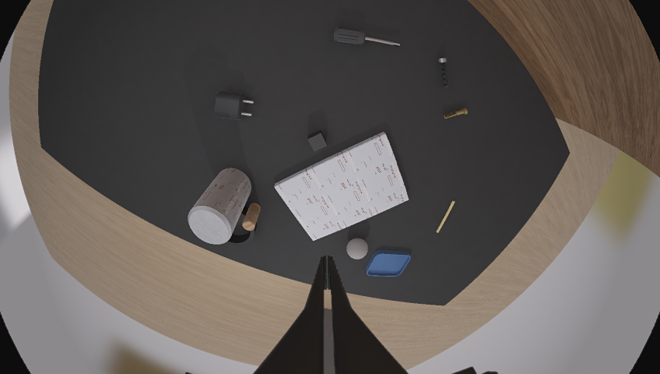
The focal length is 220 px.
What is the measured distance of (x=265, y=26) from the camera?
0.796 ft

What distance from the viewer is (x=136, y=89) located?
255 mm

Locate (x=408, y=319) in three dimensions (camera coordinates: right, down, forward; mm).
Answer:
(963, 1634, 2243)

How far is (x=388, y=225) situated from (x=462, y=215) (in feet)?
0.602

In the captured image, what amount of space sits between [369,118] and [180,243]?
5.782ft

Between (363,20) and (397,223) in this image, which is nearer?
(363,20)

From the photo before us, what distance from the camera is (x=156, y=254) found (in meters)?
1.491

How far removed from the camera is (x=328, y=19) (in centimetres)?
24.5

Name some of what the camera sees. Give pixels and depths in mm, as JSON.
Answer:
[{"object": "bolt", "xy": [455, 113], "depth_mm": 312}, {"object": "screwdriver", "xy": [356, 37], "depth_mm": 242}, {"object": "cylinder", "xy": [251, 216], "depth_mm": 346}, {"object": "ball", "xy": [357, 248], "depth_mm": 403}, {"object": "book", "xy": [345, 188], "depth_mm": 365}, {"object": "block", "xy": [317, 140], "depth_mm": 313}]

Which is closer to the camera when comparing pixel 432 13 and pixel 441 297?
pixel 432 13

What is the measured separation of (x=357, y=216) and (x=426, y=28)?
0.343 m

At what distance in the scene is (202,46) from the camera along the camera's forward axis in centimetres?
24.4

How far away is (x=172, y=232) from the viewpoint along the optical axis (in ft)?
1.341

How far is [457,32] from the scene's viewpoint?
0.824ft

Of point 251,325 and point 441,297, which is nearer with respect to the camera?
point 441,297

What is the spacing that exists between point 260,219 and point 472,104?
1.461 ft

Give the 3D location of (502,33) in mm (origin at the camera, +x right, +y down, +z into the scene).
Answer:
(427, -381, 326)

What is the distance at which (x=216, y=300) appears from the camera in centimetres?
182.3
